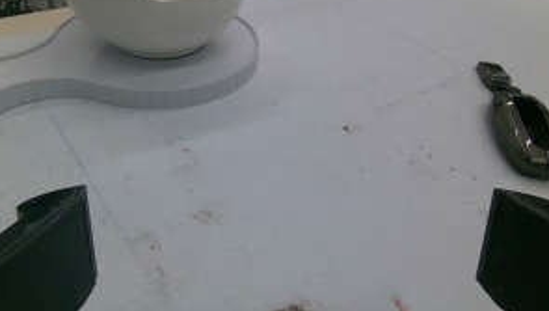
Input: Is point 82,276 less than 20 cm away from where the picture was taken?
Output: Yep.
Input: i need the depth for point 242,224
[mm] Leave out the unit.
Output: 215
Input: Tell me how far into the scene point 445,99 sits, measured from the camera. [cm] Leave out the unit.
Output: 34.6
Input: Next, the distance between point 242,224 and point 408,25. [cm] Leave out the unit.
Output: 34.8
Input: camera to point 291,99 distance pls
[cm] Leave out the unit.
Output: 31.7
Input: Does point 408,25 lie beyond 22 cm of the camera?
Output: Yep.
